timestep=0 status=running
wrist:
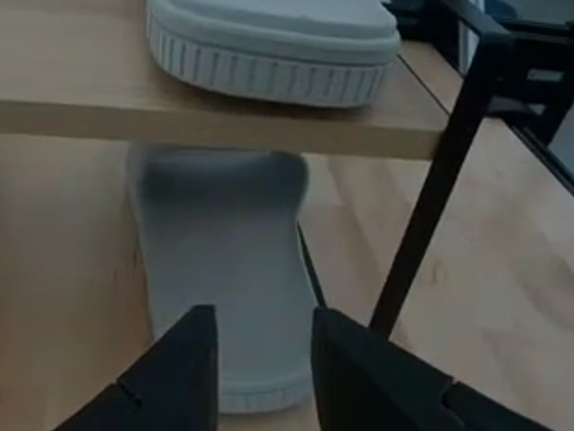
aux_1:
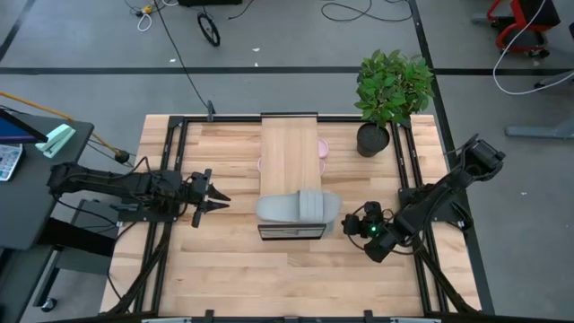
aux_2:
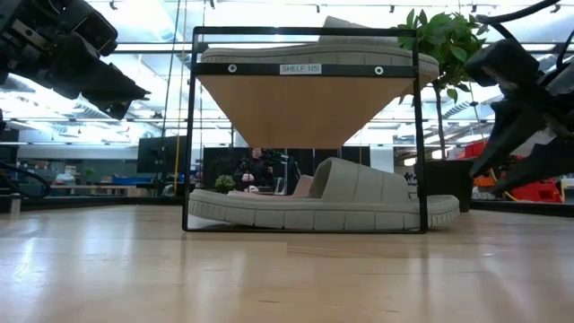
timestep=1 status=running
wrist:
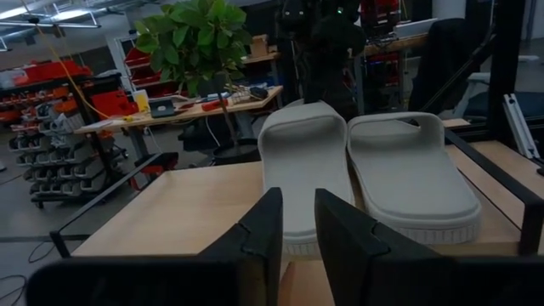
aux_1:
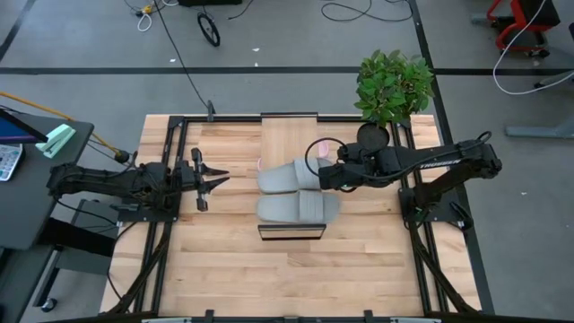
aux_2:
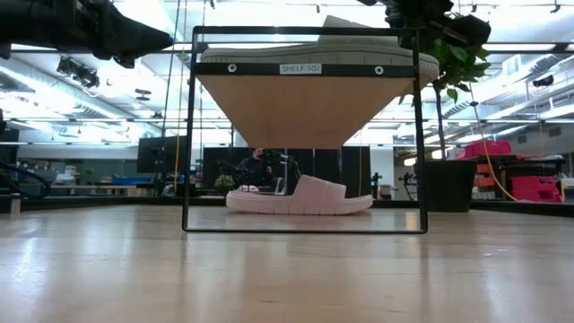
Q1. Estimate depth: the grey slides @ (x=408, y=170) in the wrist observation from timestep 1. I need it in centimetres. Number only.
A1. 25.0

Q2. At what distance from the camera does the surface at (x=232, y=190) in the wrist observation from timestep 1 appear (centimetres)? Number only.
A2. 34.1

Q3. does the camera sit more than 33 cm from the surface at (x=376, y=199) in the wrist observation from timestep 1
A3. No.

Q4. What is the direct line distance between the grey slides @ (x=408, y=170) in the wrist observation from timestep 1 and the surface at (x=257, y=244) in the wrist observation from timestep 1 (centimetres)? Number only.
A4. 22.6

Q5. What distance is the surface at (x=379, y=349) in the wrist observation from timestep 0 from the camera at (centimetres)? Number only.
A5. 8.5

